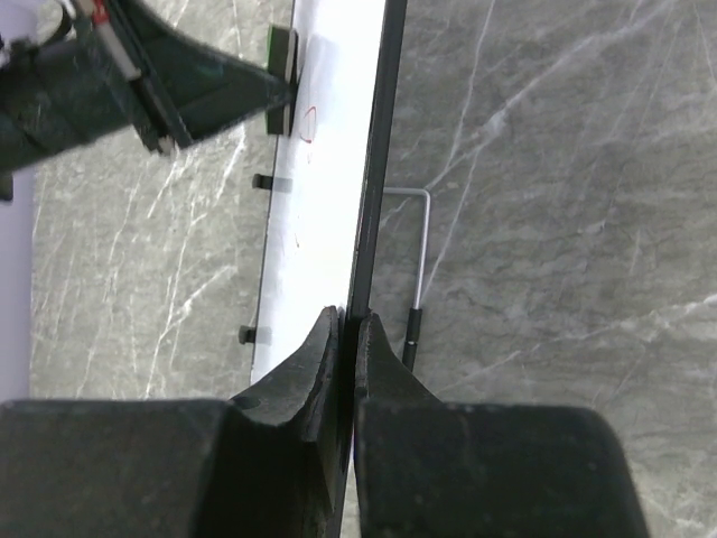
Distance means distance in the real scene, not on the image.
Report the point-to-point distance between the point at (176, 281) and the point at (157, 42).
312 mm
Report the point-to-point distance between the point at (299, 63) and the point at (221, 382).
334 mm
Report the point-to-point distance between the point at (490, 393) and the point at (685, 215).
173 mm
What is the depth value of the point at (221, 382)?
473 mm
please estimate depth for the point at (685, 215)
265 mm
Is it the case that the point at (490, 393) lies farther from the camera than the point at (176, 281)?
No
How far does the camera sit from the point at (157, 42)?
257 mm
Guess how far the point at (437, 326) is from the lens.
347 mm
